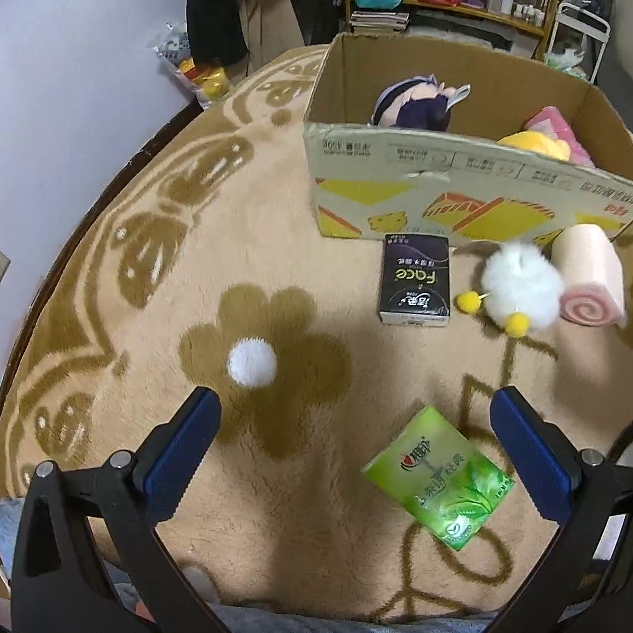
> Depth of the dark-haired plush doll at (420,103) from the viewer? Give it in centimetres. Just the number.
19.9
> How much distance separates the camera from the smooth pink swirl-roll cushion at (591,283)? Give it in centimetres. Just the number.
16.8
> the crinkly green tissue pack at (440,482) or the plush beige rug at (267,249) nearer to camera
crinkly green tissue pack
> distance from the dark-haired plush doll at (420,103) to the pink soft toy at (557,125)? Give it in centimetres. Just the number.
14.3
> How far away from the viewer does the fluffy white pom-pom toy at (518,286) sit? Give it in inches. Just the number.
7.4
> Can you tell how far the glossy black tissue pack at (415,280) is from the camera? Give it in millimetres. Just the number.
213
